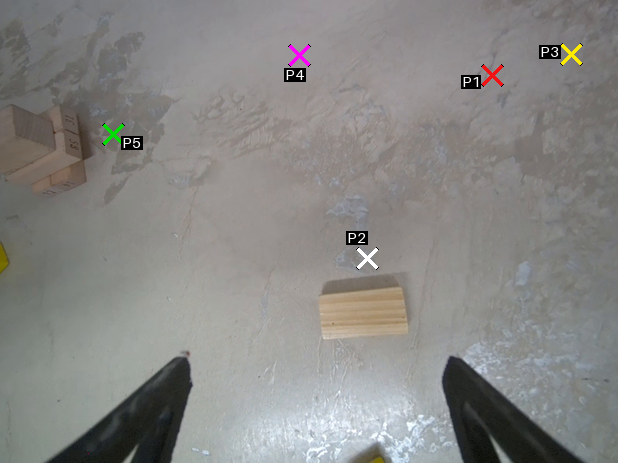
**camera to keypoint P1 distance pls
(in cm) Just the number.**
19.1

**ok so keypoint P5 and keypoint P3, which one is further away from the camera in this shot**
keypoint P5

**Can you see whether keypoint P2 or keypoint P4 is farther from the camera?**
keypoint P4

